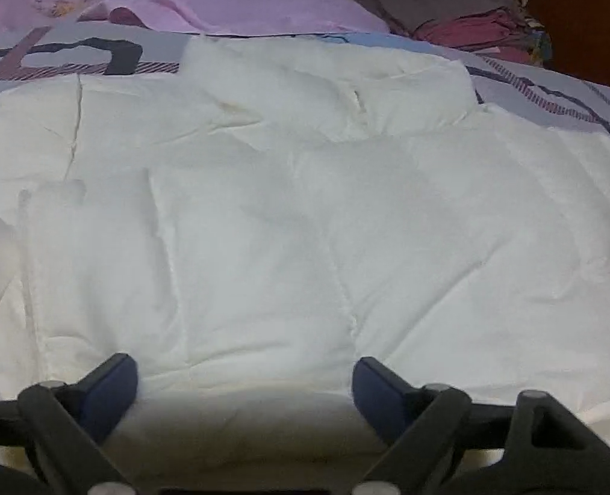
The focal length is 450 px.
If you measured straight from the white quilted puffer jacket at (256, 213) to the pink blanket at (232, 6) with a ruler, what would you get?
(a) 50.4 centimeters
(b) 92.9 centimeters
(a)
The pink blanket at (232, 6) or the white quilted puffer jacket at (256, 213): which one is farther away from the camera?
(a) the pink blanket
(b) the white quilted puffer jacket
(a)
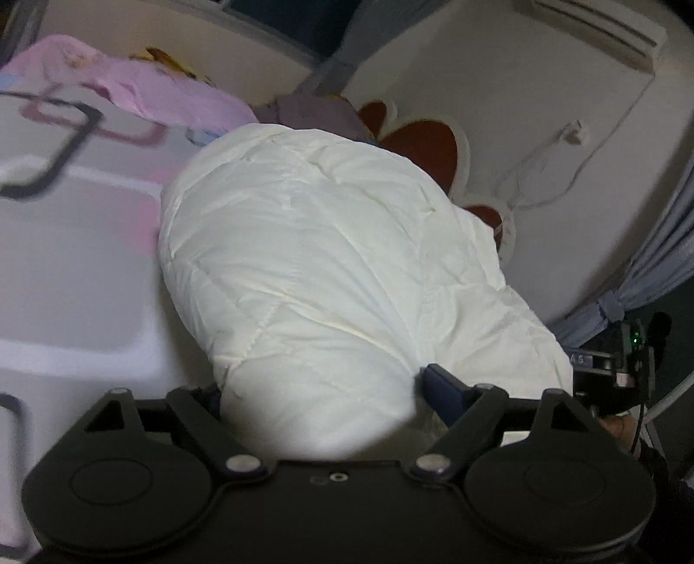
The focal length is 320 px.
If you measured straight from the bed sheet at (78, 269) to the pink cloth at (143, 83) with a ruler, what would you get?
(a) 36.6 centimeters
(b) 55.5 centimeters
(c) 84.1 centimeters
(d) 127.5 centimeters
(b)
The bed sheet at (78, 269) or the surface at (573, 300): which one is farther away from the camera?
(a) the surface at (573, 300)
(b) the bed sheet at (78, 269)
(a)
